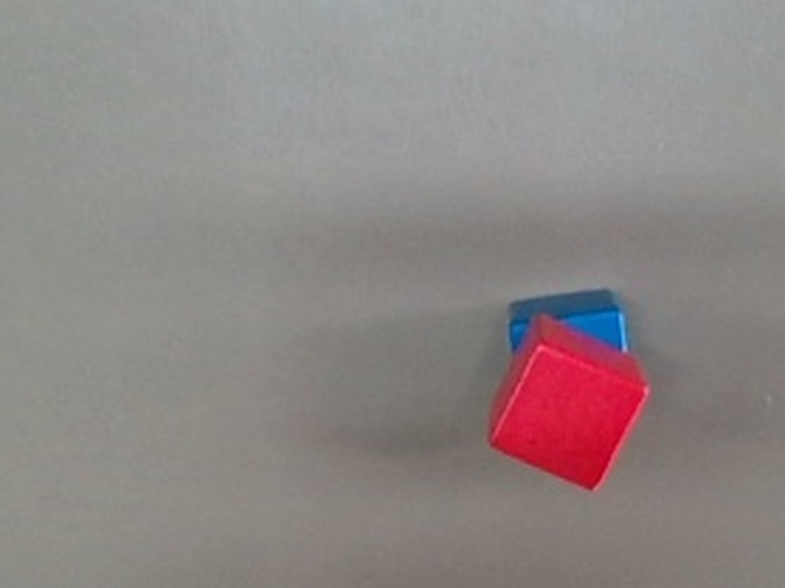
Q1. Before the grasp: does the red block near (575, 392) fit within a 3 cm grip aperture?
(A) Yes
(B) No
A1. B

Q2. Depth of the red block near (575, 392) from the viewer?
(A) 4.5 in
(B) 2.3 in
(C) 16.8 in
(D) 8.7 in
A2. C

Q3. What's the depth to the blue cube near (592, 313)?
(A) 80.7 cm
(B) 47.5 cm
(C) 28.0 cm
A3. B

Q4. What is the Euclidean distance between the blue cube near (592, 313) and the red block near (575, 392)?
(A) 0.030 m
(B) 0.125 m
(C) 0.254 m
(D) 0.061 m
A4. D

